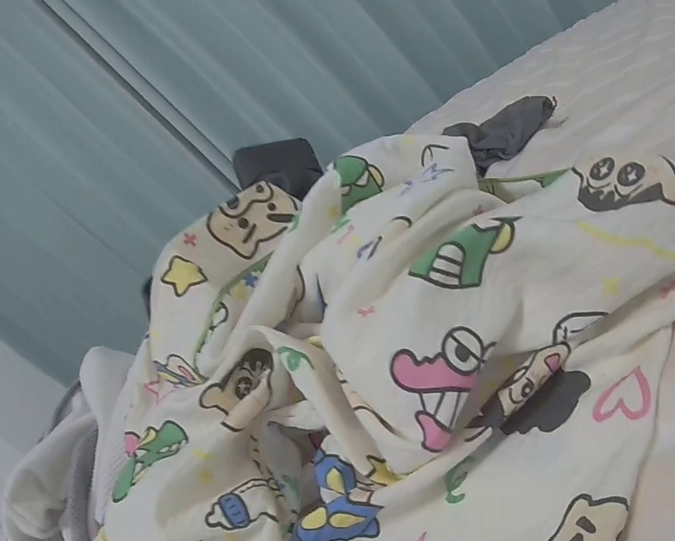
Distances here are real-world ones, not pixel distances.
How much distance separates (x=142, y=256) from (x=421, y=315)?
1.623 metres

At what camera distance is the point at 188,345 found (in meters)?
0.193

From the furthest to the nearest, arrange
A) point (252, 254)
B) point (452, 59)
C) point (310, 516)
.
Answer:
point (452, 59) > point (252, 254) > point (310, 516)

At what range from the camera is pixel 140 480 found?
15.8 centimetres

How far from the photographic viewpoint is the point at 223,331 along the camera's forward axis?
0.620 feet

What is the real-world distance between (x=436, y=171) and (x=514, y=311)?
0.088m

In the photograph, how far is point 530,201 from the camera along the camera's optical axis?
14.6 cm

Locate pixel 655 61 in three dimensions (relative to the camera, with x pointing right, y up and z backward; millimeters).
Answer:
(282, 225, -304)

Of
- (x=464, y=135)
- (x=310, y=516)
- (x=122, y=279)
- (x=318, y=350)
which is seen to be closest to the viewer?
(x=310, y=516)

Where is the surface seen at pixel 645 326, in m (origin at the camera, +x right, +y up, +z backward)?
(0.110, -0.014, -0.118)

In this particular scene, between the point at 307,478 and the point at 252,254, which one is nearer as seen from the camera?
the point at 307,478

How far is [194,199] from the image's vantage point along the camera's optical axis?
4.604 ft

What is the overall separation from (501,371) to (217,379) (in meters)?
0.124

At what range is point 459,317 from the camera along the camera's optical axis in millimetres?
130

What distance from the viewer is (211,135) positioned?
129.3cm

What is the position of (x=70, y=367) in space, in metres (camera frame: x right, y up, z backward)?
(-1.436, -0.417, -1.967)

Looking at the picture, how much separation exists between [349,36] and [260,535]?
1.214m

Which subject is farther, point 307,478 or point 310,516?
point 307,478

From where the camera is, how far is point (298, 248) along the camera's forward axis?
0.208 meters

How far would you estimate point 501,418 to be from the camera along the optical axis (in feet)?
0.415

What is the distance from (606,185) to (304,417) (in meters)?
0.156

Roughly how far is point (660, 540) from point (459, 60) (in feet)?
4.006

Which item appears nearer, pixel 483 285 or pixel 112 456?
pixel 483 285
